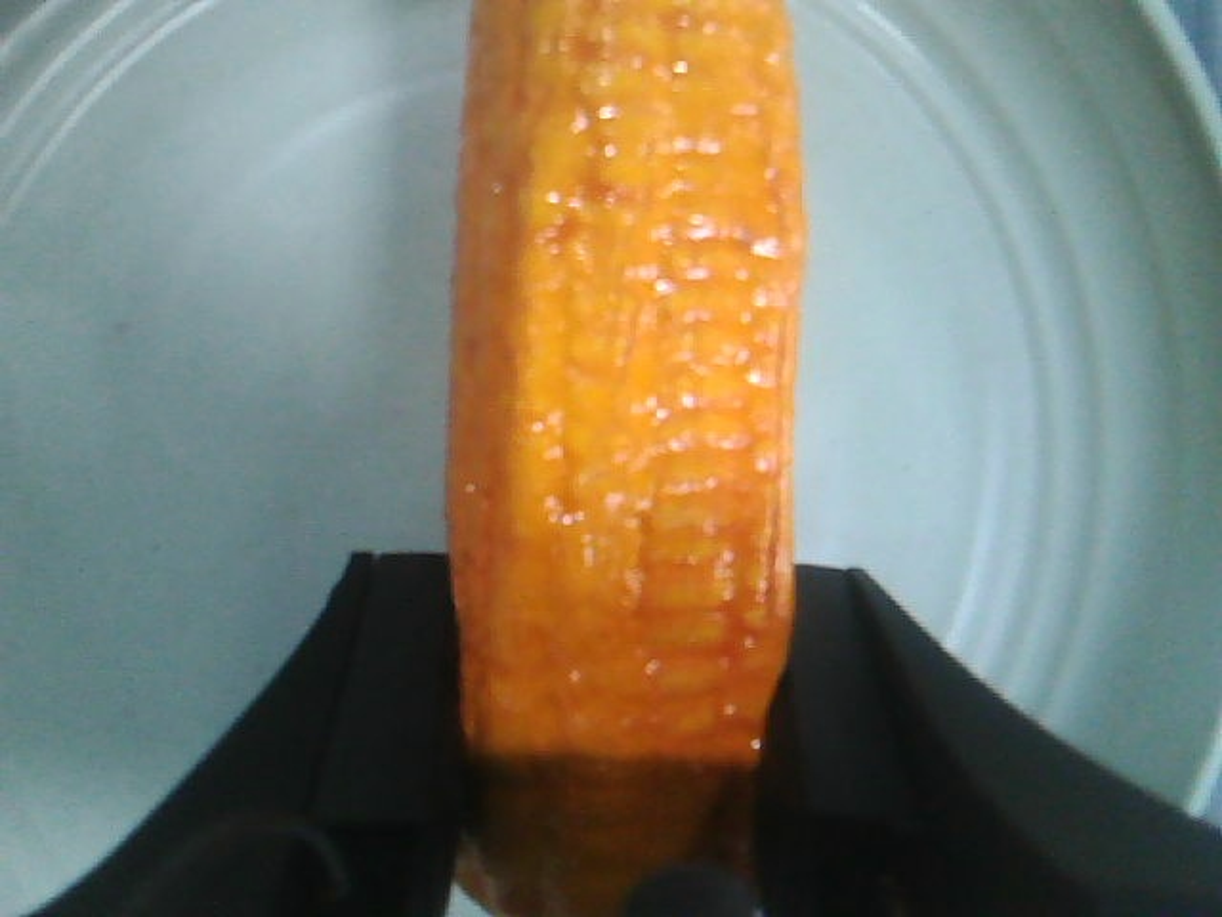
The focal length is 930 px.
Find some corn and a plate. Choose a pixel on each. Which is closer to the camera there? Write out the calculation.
Corn: pixel (634, 224), depth ~ 8.7 cm
Plate: pixel (226, 170), depth ~ 12.0 cm
Comparison: 8.7 < 12.0
Closer: corn
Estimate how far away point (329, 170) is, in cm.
12.4
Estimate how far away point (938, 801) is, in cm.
7.7
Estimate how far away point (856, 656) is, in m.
0.095
